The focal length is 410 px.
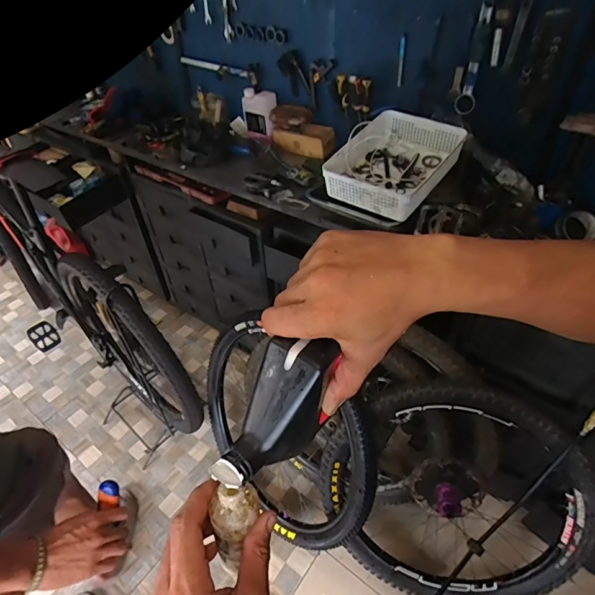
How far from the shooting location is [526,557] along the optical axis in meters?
1.081

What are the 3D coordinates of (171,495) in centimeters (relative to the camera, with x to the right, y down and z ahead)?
(-45.3, 70.9, 145.4)

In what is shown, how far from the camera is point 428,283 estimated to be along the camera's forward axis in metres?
0.291

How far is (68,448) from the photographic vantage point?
1588 mm

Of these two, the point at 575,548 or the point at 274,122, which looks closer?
the point at 575,548

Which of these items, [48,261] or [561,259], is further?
[48,261]

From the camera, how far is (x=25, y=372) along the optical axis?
74.24 inches

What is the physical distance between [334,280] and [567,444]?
950 mm

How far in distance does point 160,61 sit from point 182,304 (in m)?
1.127

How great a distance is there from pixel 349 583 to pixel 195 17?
2000 millimetres

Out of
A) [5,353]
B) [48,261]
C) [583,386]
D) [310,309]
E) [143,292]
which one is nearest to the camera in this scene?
[310,309]

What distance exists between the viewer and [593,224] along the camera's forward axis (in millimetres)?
997

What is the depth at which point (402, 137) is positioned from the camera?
3.849 ft

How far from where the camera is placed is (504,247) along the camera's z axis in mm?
310

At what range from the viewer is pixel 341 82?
128.4cm

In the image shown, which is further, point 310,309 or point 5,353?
point 5,353

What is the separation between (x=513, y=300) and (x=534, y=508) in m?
1.323

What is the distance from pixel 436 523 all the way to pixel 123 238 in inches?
73.01

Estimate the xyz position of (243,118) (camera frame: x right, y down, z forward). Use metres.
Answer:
(-0.214, -0.704, 1.595)

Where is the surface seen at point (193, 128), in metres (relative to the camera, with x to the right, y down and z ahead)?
(-0.389, -0.630, 1.517)

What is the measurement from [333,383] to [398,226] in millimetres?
769

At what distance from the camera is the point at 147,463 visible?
1.522 m

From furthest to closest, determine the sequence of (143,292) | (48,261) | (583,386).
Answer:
(143,292)
(48,261)
(583,386)
